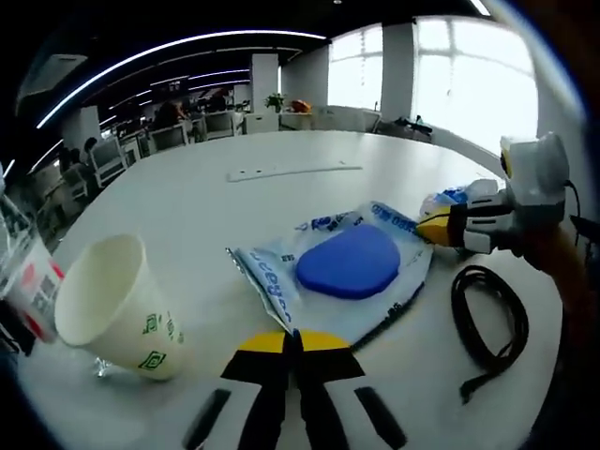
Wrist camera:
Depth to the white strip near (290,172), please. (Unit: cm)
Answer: 39.0
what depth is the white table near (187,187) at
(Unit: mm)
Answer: 340
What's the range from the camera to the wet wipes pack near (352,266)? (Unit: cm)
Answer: 16.3
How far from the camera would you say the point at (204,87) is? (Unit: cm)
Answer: 327.3
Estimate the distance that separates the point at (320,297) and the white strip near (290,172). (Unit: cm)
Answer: 30.4
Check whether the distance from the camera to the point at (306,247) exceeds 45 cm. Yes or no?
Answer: No.
